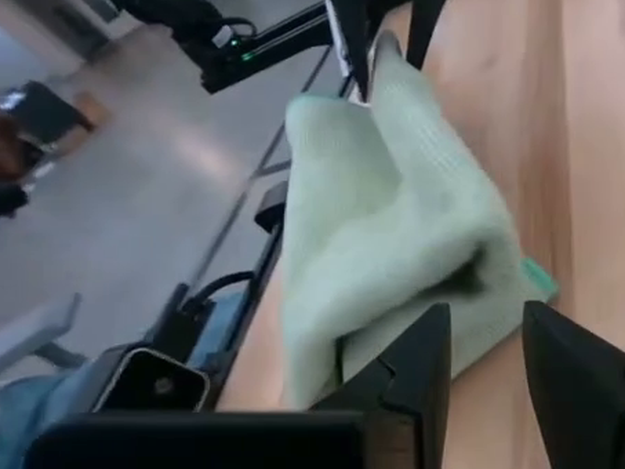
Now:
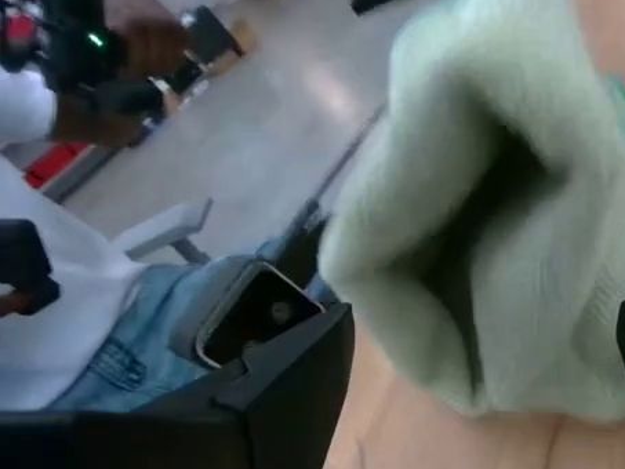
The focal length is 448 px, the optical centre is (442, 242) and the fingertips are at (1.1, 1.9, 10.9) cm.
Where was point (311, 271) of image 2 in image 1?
[189, 347]
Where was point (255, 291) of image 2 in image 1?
[133, 375]
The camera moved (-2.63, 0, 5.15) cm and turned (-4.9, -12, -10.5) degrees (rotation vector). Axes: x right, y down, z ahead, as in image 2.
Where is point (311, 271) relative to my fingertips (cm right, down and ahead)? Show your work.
Same point in image 1: (189, 347)
Lens distortion: small, but the parallax is too slight for a reliable depth
Depth by eye ≈ 20.4 cm
Right of the camera = (x − centre x) × depth ÷ focal length = (311 − 442) × 20.4 ÷ 448 = -6.0 cm
Down from the camera = (y − centre y) × depth ÷ focal length = (271 − 242) × 20.4 ÷ 448 = 1.3 cm
From the fingertips = (right, down, depth) − fingertips = (-6.0, 1.3, 20.4) − (1.1, 1.9, 10.9) = (-7.1, -0.6, 9.5) cm
Between the fingers? no
